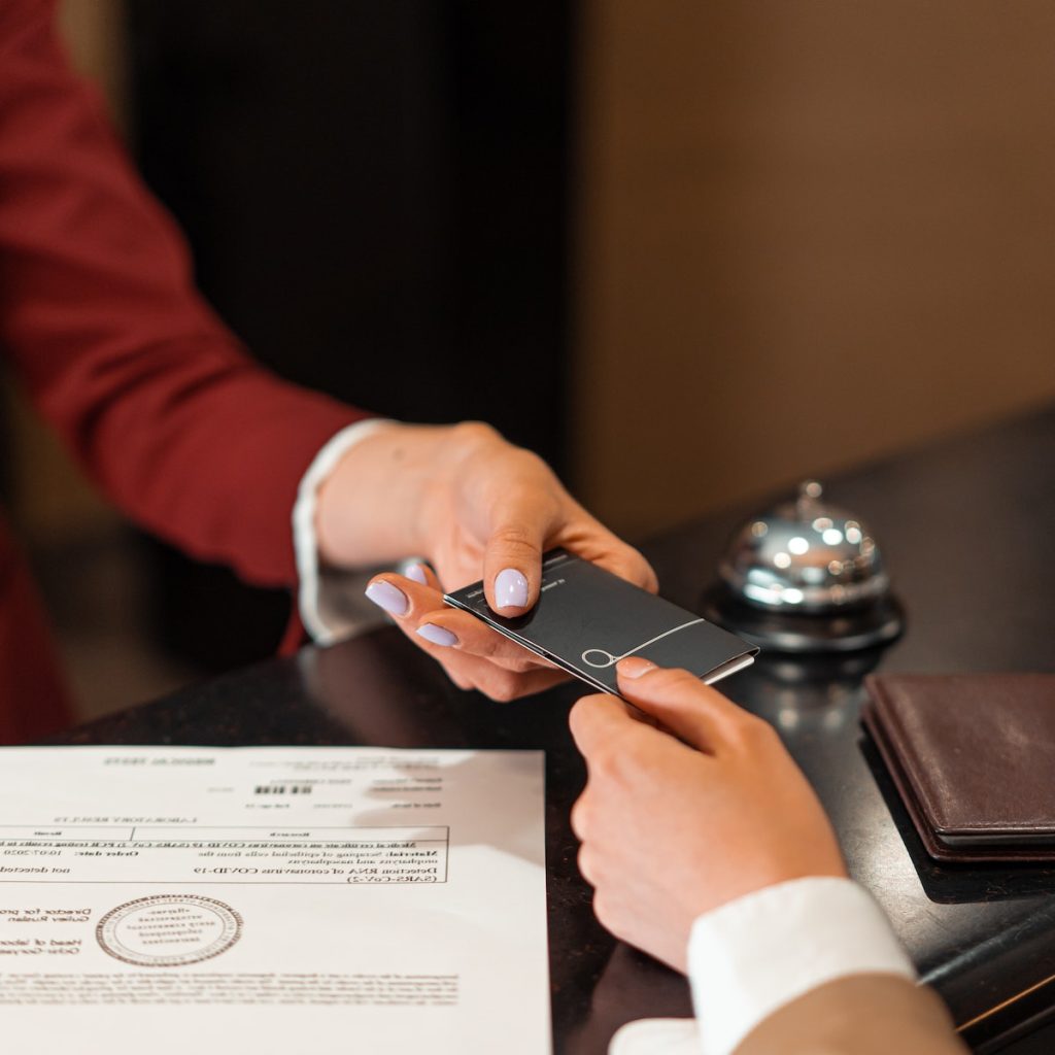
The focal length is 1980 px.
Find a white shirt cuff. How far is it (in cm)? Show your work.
Location: (308, 528)
Edges: (304, 626), (342, 429)
Size in pixels = √((342 − 304)² + (626 − 429)²) = 201 px
Real size ≈ 8.9 cm
Depth = focal length × real size / size in pixels = 1980 × 8.9 / 201 = 87.7 cm
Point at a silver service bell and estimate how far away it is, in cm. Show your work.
Location: (805, 581)
Edges: (720, 563), (899, 607)
Size in pixels = √((899 − 720)² + (607 − 563)²) = 184 px
Real size ≈ 7.3 cm
Depth = focal length × real size / size in pixels = 1980 × 7.3 / 184 = 78.6 cm
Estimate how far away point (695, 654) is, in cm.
65.3
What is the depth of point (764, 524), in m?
0.793
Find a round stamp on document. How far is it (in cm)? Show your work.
Location: (169, 929)
Edges: (95, 934), (240, 925)
Size in pixels = √((240 − 95)² + (934 − 925)²) = 145 px
Real size ≈ 4.5 cm
Depth = focal length × real size / size in pixels = 1980 × 4.5 / 145 = 61.4 cm
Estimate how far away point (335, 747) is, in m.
0.720
